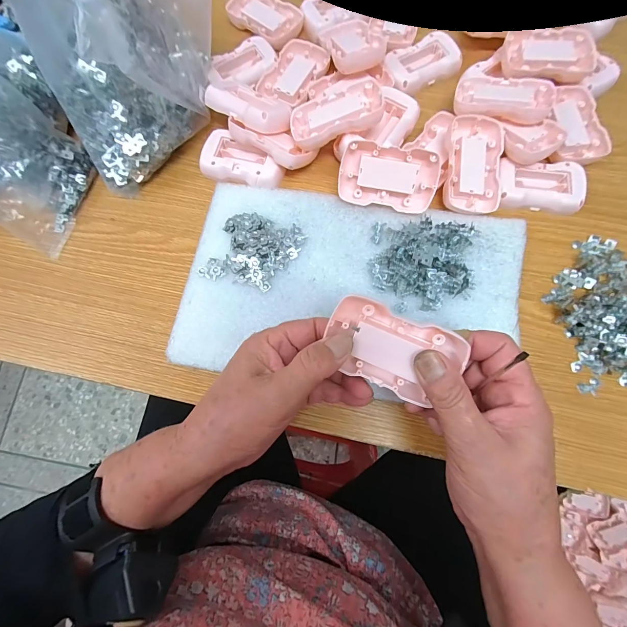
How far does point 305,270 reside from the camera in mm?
300

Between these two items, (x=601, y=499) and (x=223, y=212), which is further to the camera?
(x=601, y=499)

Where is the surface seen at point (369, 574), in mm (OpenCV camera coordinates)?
(52, 240, 290)

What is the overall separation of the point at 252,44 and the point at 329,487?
576mm

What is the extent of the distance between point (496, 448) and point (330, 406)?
0.438 ft

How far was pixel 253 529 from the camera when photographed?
29.6 cm

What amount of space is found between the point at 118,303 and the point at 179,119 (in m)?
0.199

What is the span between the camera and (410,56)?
0.358m

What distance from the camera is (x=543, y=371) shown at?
0.929ft

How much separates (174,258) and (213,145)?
0.124m

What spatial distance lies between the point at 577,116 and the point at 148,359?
1.632ft

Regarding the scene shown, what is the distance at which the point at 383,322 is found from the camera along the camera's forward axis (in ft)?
0.707

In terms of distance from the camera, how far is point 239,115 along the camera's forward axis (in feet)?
1.033

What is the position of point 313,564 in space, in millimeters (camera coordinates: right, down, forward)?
(0, 212, 267)

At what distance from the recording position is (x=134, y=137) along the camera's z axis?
29.9 cm

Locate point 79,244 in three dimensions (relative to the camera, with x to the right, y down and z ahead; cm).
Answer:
(-24.2, -7.1, 33.0)

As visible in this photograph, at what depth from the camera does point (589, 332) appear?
0.913 ft

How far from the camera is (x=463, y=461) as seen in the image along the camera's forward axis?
0.180m

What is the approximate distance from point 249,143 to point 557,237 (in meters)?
0.318

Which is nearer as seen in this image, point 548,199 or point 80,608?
point 80,608

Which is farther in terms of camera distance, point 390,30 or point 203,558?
point 390,30

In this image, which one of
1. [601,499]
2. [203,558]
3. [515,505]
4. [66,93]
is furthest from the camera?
[601,499]

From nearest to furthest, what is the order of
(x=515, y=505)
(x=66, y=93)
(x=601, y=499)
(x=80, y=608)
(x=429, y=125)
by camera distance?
1. (x=515, y=505)
2. (x=80, y=608)
3. (x=66, y=93)
4. (x=429, y=125)
5. (x=601, y=499)
